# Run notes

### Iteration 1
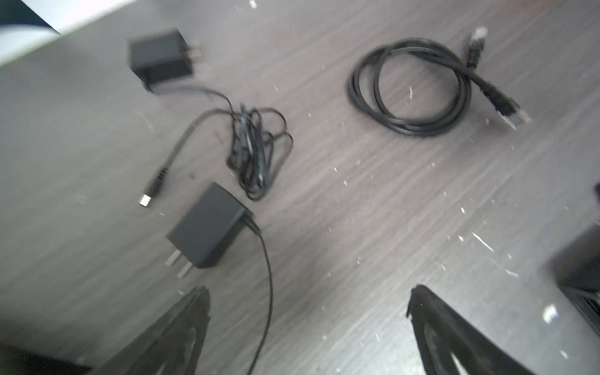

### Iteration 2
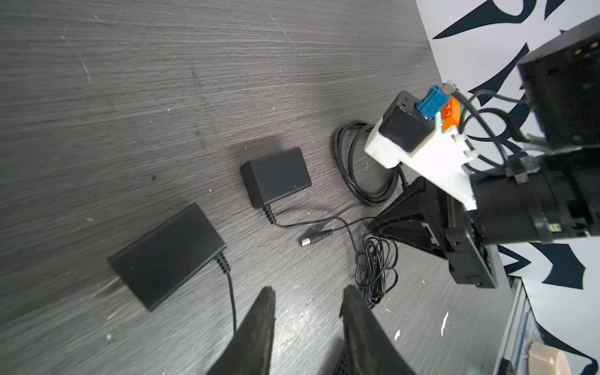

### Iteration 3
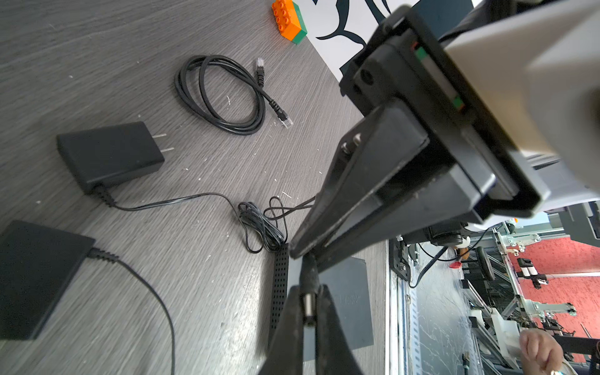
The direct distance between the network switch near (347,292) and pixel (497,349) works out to 0.917 m.
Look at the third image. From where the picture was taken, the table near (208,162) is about 0.223 m away.
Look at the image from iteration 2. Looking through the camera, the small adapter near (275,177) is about 0.167 m away.
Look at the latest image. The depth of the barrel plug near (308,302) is 0.079 m.
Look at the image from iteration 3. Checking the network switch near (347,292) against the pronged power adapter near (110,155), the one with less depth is the pronged power adapter.
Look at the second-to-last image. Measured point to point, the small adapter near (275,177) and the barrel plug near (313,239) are 0.075 m apart.
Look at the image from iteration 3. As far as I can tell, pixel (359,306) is 0.288 m from the camera.
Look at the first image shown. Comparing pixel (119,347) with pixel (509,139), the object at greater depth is pixel (509,139).
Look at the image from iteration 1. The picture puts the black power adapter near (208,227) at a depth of 0.150 m.
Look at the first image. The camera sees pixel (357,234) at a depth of 0.170 m.
